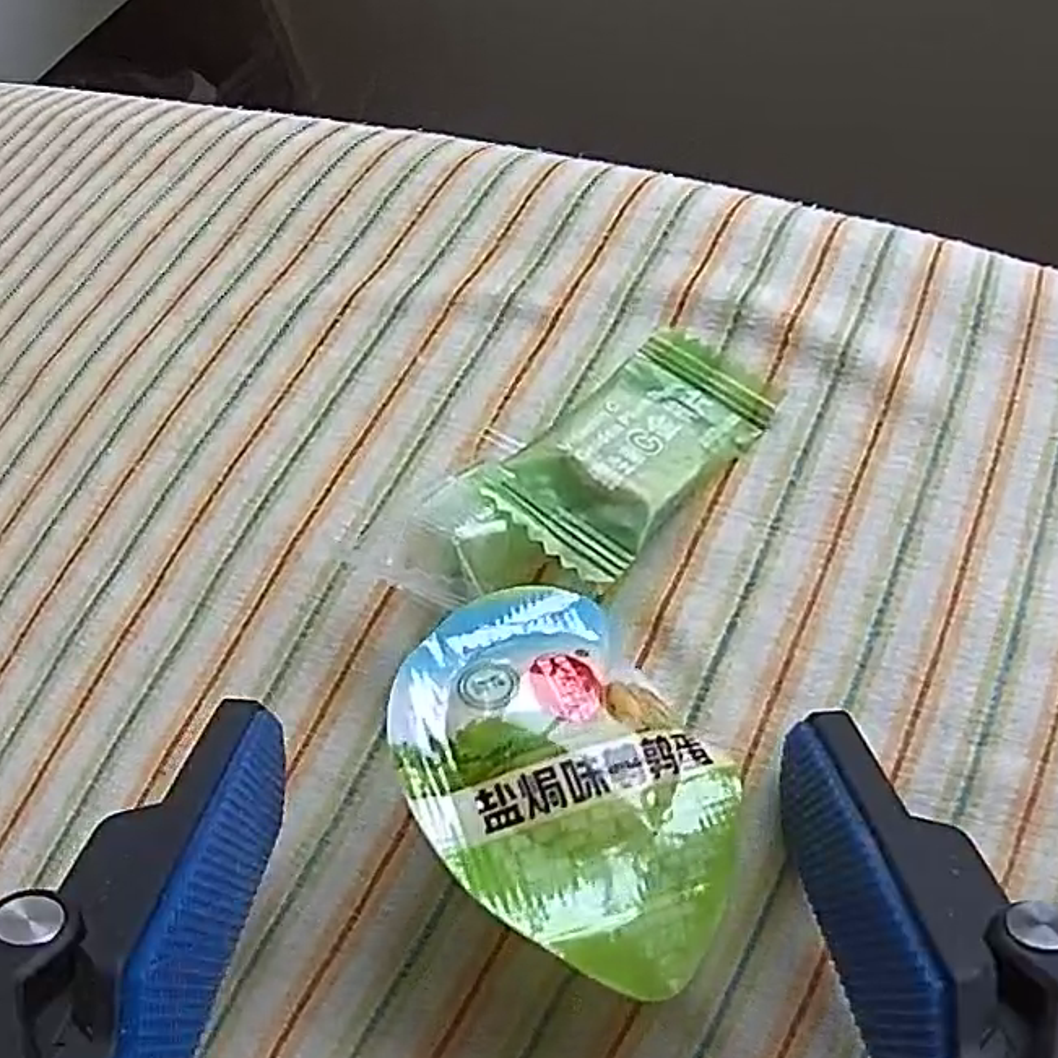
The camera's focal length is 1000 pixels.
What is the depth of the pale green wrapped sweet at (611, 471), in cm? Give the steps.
Actual span ≈ 6.0 cm
Edge pixels: (425, 599), (748, 378)
Apparent span = √((748 − 425)² + (599 − 378)²) = 391 px
Distance = focal length × actual span / apparent span = 1000 × 6.0 / 391 = 15.3 cm
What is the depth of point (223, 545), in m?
0.155
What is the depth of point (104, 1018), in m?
0.065
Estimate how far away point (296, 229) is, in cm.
19.6
